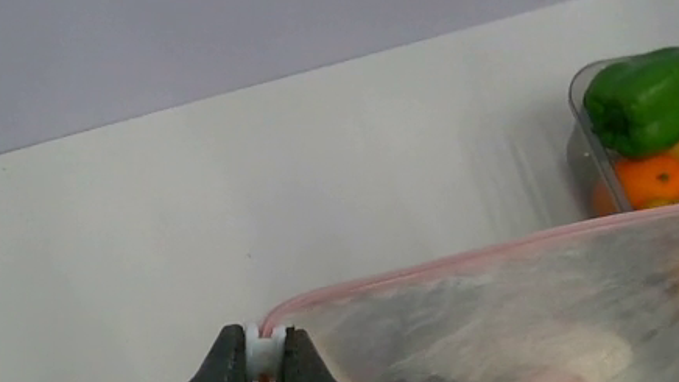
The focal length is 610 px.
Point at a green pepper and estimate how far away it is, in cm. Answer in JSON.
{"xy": [643, 102], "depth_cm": 44.4}
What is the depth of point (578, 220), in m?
0.542
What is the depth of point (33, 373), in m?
0.507
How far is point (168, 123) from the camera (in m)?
0.609
